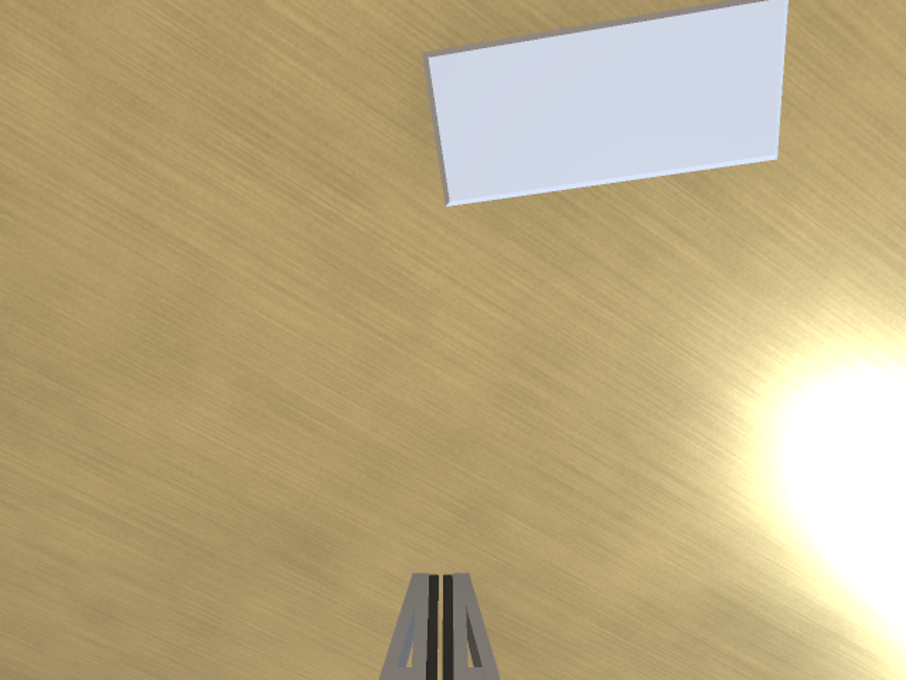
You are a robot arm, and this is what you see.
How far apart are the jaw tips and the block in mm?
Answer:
103
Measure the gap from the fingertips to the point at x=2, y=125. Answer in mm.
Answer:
132
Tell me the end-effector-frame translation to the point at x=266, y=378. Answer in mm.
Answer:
left 42, then up 36, then forward 29
